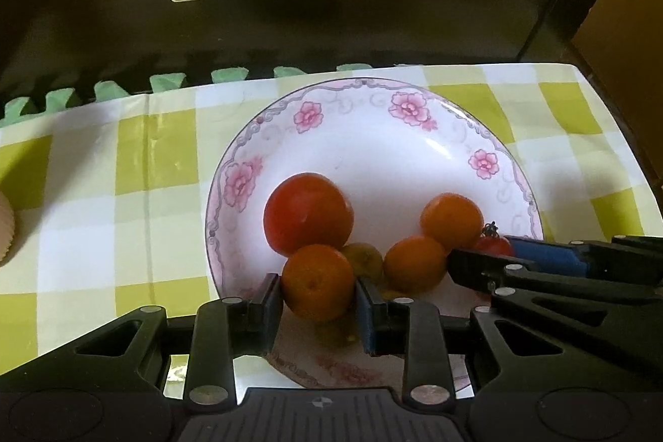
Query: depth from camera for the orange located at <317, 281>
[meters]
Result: ~0.137 meters
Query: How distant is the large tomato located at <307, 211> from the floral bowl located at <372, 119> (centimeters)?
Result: ~9.0 centimeters
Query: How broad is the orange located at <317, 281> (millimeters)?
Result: ~28 millimeters
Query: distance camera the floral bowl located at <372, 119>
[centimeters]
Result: ~22.9 centimeters
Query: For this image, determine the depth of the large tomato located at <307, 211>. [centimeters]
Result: ~16.8 centimeters
